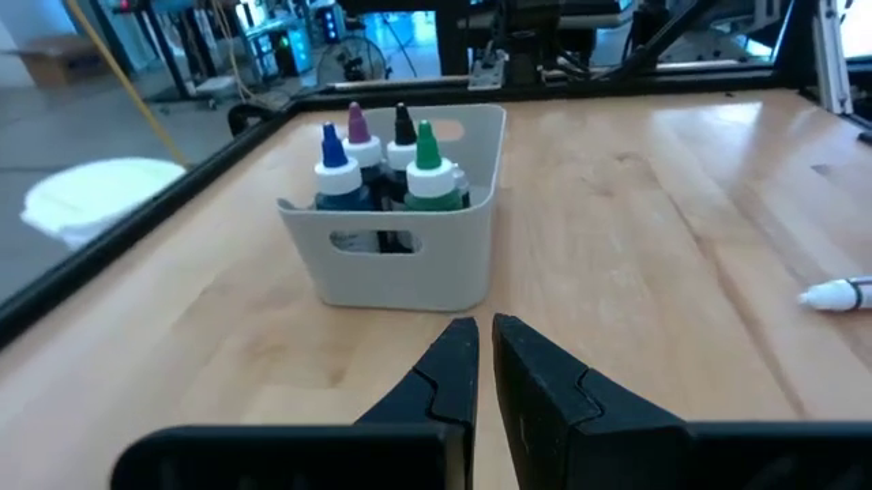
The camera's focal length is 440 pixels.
Operator: how far is the blue-capped bottle at (344, 192) off the gripper centerline, left or right?
1. left 7 cm 2. right 7 cm
Robot: 1. left 7 cm
Operator: please estimate depth for the white cap at (431, 183)
1. 25 cm 2. 15 cm
Robot: 1. 25 cm
Operator: What's the forward offset of the blue-capped bottle at (344, 192) from the fingertips along the tool axis?
1. 4 cm 2. 8 cm 3. 2 cm 4. 17 cm
Robot: 4. 17 cm
Operator: need to line the fingers up with the white cap at (431, 183), which way, left or right?
1. right 2. left
Robot: 2. left
